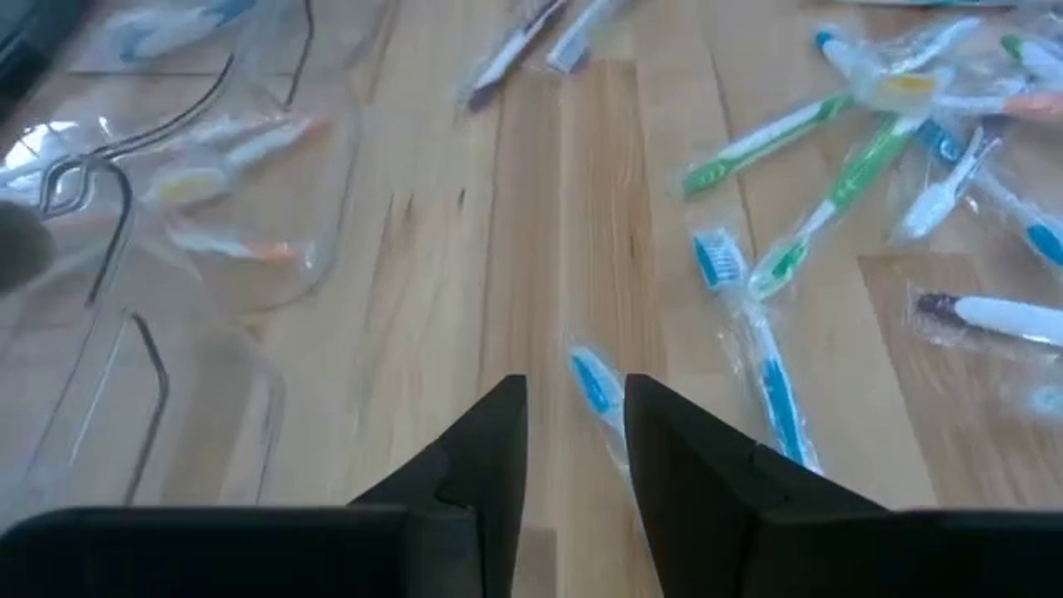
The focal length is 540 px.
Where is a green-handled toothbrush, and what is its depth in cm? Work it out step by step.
Position in the image: (788, 130)
Endpoints: (682, 187), (848, 94)
Size in the image = sqrt((848 - 682)**2 + (187 - 94)**2) = 190 px
Real size ~ 9.8 cm
Depth = focal length * real size / size in the image = 540 * 9.8 / 190 = 27.9 cm
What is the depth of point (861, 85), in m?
0.262
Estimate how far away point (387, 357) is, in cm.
23.1
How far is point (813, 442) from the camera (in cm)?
19.6
